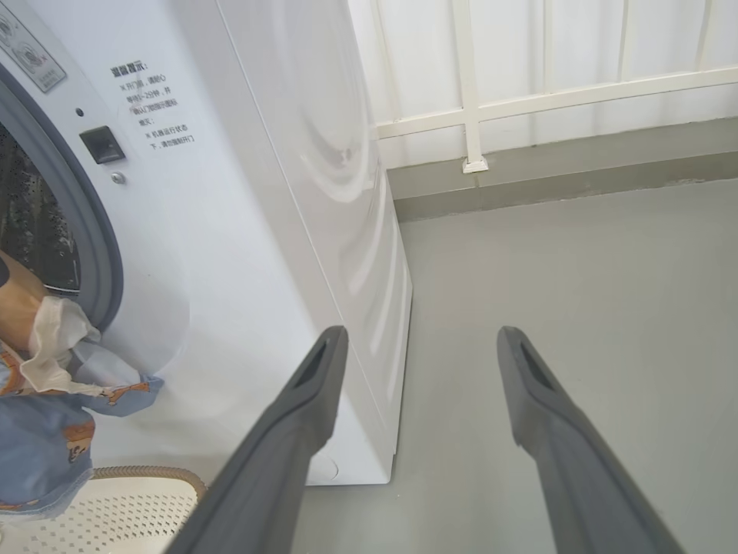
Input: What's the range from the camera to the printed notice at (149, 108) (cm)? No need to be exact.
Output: About 22 cm
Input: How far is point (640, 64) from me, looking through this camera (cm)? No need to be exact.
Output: About 80 cm
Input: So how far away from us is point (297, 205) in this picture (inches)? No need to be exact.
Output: About 11 in
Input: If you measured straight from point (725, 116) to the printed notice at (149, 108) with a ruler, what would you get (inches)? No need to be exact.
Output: About 50 in
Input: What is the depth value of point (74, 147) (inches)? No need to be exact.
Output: About 10 in
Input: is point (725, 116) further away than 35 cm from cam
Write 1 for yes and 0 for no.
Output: 1
